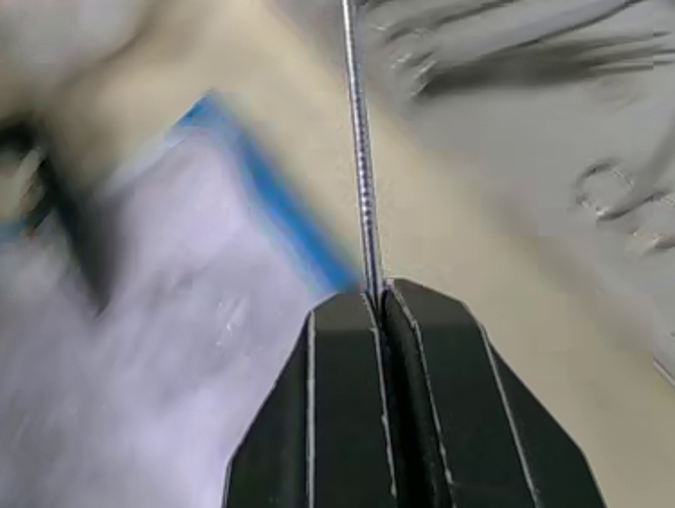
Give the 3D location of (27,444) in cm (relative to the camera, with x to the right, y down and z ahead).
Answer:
(-9.8, 6.0, 21.7)

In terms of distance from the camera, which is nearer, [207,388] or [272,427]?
[272,427]

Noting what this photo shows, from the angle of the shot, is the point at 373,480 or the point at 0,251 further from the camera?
the point at 0,251

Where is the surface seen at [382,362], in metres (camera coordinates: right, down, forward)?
(0.005, 0.011, 0.073)

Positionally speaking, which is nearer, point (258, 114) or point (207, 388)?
point (207, 388)

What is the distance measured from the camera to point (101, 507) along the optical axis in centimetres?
20.9

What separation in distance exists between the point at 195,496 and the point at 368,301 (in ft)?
0.50

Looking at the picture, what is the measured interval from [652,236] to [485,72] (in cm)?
9.7

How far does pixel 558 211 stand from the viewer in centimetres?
27.1

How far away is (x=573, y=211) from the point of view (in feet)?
0.89

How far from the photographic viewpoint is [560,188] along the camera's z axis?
27.7 cm

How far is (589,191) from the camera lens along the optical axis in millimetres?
277

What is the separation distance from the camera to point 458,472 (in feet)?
0.20

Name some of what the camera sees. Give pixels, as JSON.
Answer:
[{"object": "thin straight probe", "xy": [357, 85]}]

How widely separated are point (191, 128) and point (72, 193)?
0.183 ft

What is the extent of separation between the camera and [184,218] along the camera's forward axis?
264mm

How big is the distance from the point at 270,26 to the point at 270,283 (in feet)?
0.44

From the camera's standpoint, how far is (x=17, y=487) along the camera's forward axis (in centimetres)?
21.0
